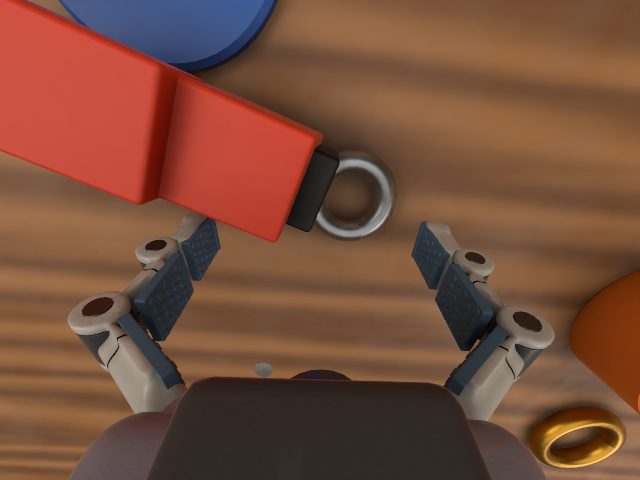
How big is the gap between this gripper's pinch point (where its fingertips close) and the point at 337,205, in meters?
0.043

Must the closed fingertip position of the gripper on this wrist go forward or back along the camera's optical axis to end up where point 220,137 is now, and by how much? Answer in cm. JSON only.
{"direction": "back", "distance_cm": 4.7}

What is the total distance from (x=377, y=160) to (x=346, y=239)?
0.173 feet

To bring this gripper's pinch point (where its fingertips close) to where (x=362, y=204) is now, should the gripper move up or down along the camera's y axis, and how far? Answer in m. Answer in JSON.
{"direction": "up", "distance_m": 0.021}

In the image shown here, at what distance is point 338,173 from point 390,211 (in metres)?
0.041

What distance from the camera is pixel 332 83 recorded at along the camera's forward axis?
0.146 metres

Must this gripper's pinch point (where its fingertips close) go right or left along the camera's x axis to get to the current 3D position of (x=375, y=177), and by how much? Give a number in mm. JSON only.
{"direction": "right", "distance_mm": 34}

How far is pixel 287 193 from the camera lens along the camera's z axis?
3.93 inches

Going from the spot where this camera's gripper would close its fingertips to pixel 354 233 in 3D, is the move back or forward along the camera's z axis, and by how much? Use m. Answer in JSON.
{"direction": "forward", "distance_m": 0.029}

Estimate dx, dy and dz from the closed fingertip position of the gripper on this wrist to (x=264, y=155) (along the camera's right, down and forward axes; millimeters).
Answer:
(-19, -28, -45)

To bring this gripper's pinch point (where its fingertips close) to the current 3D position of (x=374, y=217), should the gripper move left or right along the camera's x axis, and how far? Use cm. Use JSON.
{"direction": "right", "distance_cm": 3.6}

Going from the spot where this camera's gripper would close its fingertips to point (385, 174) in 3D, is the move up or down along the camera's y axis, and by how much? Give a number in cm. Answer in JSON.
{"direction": "up", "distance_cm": 3.6}

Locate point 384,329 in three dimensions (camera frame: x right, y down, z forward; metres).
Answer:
(0.055, 0.076, 0.220)

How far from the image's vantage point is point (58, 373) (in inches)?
9.45

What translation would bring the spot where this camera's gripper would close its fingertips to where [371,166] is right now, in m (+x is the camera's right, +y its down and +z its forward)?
(0.031, -0.040, 0.011)

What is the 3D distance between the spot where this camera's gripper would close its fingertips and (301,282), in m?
0.072

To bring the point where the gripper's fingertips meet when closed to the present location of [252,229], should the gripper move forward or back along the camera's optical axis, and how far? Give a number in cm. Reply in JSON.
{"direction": "back", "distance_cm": 3.4}

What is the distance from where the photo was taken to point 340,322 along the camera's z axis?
0.217 meters

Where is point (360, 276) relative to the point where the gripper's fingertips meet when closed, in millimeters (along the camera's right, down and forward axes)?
(32, 31, 58)
